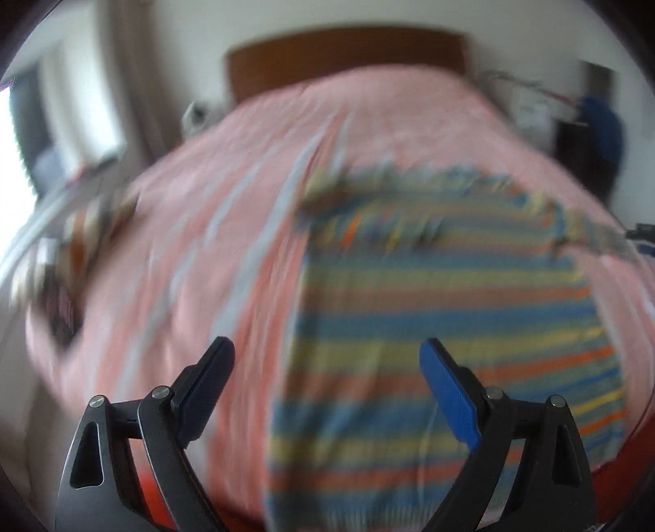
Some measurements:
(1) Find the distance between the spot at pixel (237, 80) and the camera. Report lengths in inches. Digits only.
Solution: 55.0
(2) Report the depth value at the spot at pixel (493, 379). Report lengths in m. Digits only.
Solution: 0.165
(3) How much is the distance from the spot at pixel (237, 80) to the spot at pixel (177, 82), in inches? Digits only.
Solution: 26.8
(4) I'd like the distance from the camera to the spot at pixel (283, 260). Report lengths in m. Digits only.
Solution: 0.305
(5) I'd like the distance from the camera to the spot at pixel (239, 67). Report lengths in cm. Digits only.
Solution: 132.9
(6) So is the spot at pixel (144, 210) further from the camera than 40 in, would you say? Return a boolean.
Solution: False
